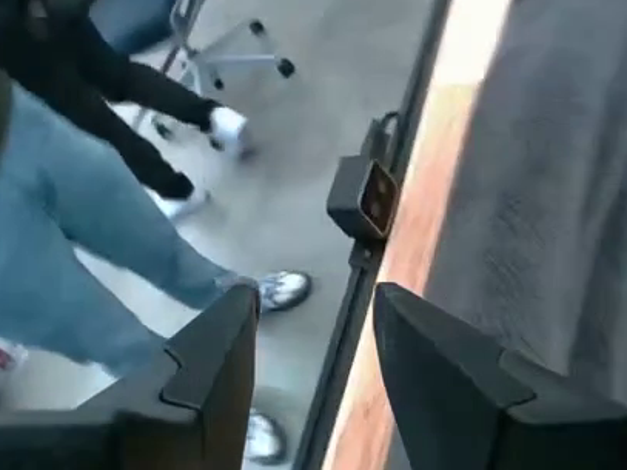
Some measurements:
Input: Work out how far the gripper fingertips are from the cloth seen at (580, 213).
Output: About 9.2 in.
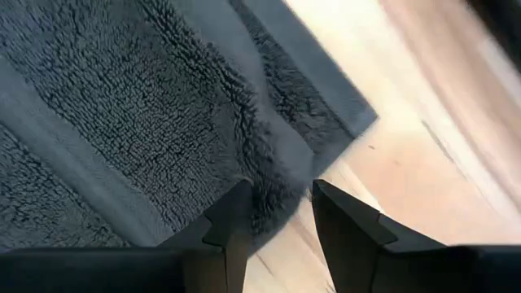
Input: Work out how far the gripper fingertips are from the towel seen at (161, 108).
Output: About 2.5 in.
